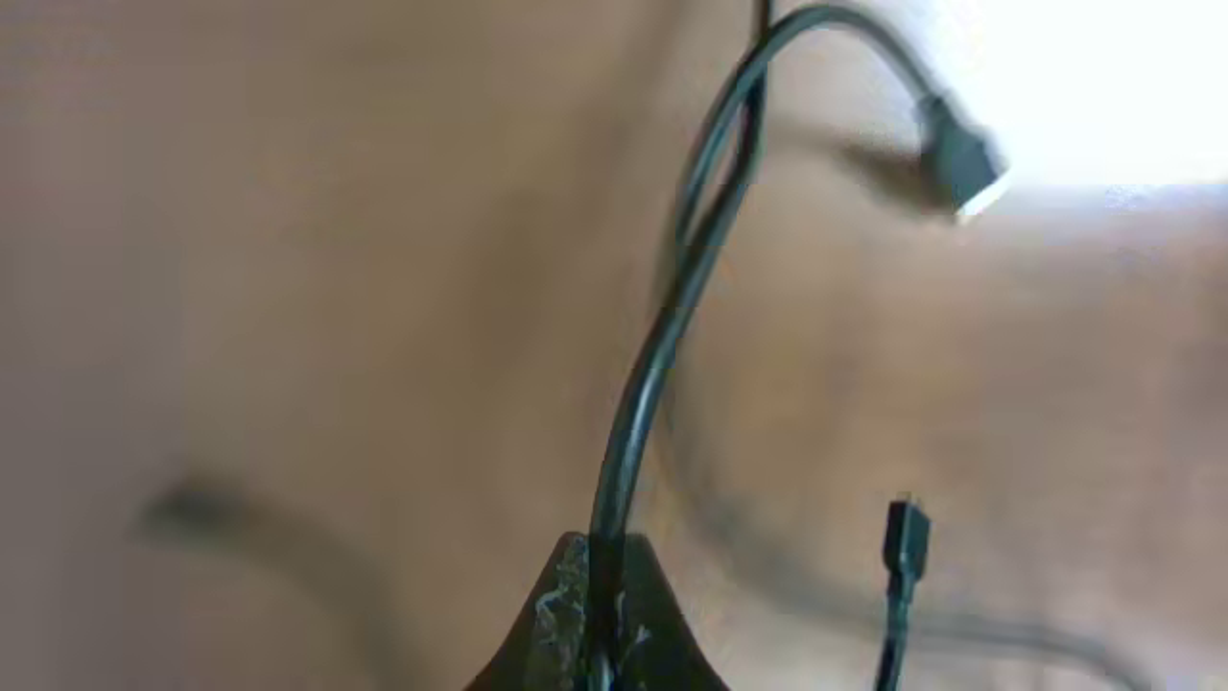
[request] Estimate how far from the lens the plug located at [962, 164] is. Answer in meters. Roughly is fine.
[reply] 0.23m
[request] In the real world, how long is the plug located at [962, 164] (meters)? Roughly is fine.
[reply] 0.04m
